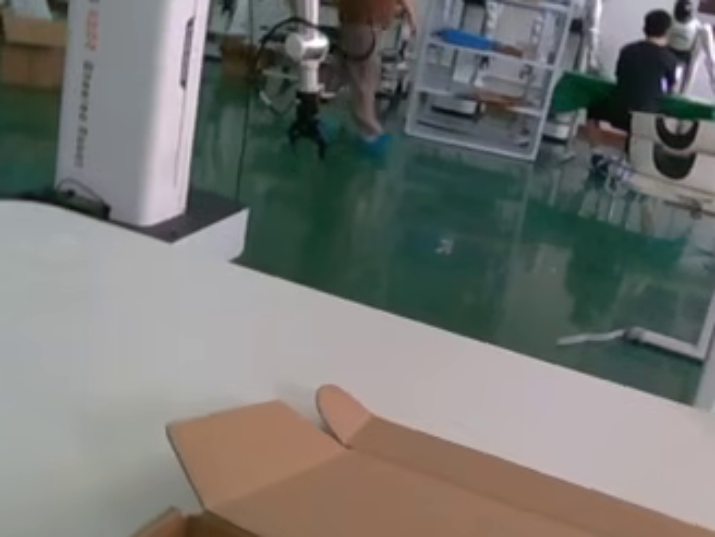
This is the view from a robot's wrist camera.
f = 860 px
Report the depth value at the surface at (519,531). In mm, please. ~447 mm
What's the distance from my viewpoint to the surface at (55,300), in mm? ~697 mm
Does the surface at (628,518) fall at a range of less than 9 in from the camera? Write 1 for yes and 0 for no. 0
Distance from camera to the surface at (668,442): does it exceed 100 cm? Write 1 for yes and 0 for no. 0
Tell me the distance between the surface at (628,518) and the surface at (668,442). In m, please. ~0.136 m
